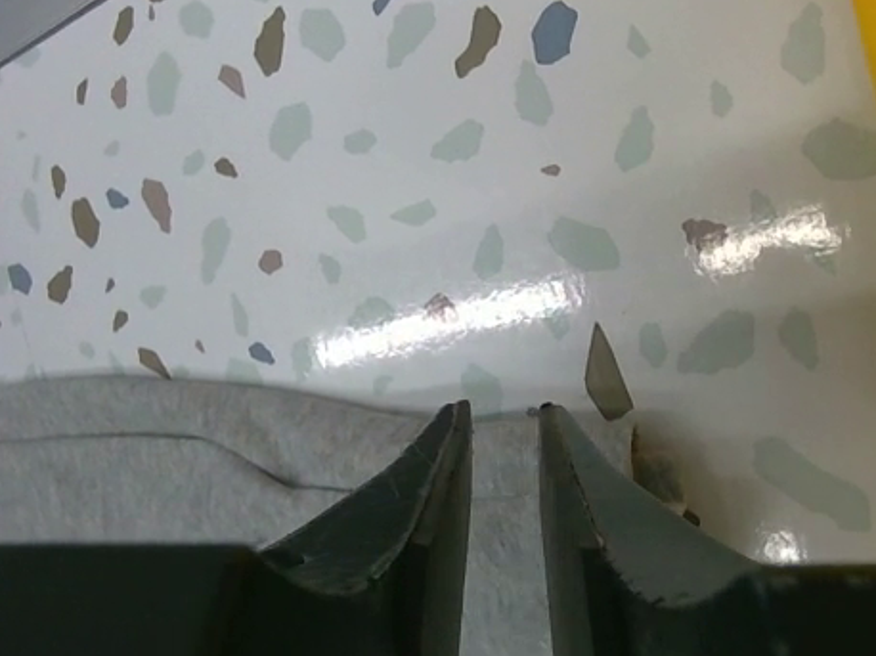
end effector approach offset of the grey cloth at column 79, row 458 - 3 inches
